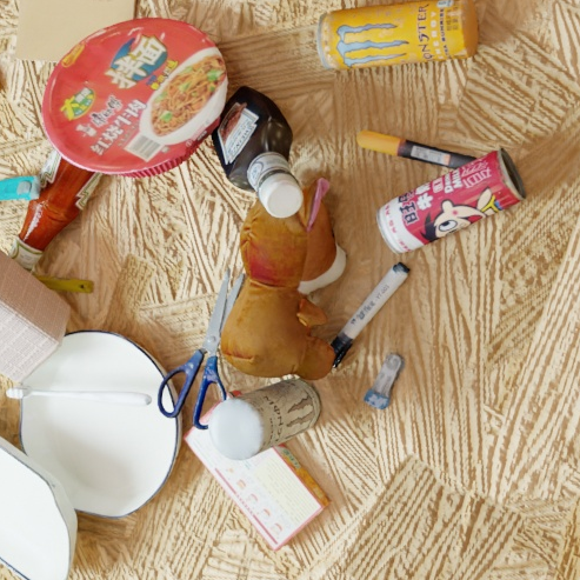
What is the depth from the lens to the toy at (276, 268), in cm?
105.1
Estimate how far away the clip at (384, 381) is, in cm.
107.0
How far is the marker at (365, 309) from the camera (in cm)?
107.4
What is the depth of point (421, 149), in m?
1.038
